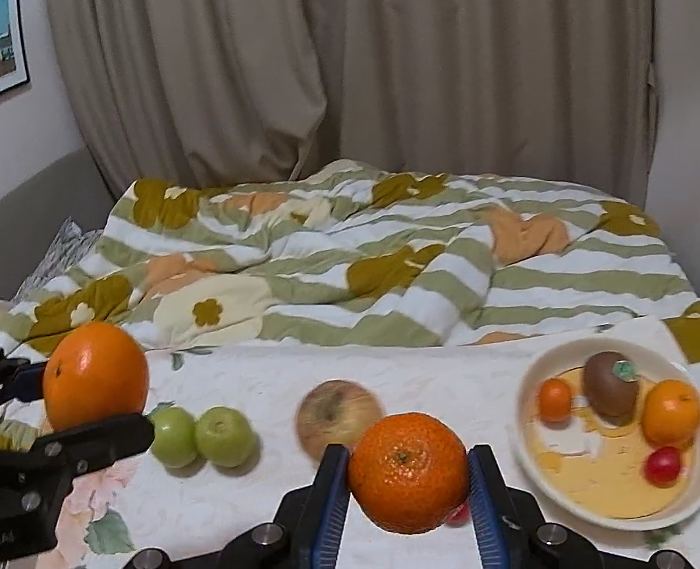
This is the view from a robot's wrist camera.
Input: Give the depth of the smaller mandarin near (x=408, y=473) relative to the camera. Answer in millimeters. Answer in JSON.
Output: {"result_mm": 96}
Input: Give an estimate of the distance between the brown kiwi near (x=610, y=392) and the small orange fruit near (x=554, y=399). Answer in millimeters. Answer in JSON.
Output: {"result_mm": 53}
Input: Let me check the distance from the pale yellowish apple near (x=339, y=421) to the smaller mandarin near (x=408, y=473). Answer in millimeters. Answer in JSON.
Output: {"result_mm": 194}
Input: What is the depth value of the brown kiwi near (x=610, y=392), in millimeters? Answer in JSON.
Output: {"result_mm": 275}
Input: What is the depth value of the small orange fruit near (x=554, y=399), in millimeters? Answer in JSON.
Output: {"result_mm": 284}
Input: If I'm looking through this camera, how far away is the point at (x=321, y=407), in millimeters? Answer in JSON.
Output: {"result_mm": 296}
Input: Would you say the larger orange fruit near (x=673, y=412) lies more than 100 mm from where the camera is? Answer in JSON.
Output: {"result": true}
